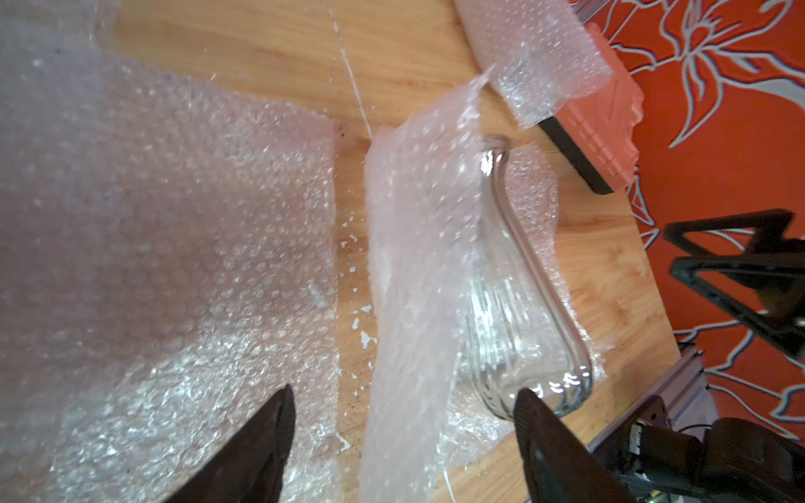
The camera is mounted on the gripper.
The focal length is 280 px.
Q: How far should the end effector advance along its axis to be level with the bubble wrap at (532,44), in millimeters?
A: 335 mm
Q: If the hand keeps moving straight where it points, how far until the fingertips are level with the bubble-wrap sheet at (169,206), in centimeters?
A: 12 cm
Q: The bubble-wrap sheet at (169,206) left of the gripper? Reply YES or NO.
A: YES
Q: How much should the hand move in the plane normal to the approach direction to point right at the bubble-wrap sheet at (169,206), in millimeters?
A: 162 mm to the left / 22 mm up
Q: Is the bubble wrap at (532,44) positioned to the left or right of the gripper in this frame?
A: right
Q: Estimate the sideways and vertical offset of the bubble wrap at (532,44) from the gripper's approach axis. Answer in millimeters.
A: 149 mm to the right / 134 mm up
